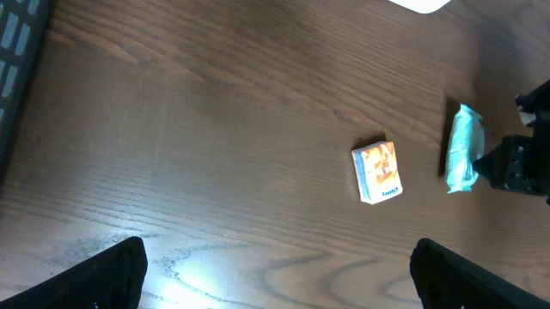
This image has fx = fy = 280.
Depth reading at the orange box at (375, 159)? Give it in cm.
36.2 centimeters
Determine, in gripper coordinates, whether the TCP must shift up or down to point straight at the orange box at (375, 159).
down
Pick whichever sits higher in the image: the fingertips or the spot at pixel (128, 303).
the fingertips
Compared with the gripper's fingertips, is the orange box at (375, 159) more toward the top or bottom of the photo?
top
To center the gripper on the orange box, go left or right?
right
